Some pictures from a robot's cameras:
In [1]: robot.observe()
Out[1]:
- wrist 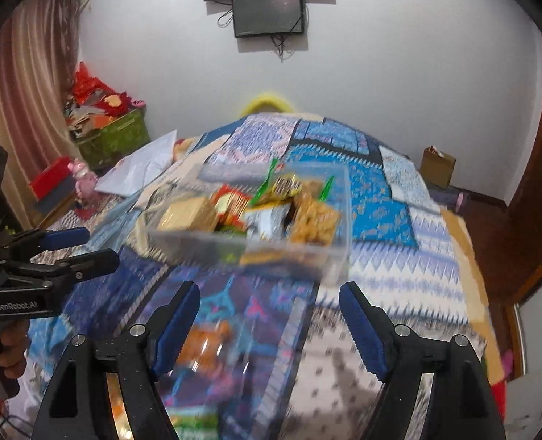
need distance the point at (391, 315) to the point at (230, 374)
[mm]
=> 181 mm
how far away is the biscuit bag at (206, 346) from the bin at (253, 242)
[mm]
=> 111 mm
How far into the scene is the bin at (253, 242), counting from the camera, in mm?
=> 226 mm
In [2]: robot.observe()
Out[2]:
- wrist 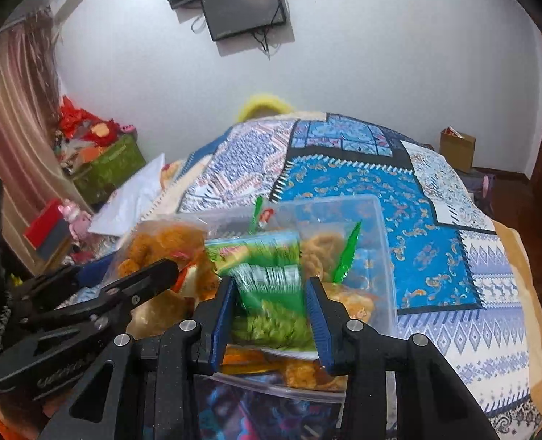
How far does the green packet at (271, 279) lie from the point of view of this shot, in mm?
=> 112 mm
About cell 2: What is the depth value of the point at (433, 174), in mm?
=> 307 mm
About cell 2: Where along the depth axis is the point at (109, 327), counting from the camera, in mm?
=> 68 mm
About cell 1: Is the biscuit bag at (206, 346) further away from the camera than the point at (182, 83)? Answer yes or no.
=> no
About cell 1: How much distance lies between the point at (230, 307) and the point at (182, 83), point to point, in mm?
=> 1532 mm
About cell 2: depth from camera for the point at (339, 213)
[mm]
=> 179 mm
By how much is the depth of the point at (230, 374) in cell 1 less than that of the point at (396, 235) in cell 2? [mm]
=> 50 mm
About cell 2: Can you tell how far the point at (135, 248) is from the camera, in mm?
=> 135 mm
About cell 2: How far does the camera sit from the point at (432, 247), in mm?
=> 199 mm
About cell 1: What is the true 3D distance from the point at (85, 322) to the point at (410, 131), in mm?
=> 1644 mm
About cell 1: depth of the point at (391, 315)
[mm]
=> 207 mm
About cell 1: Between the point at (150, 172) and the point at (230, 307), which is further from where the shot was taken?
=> the point at (150, 172)
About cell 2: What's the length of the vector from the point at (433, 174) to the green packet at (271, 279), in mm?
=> 358 mm
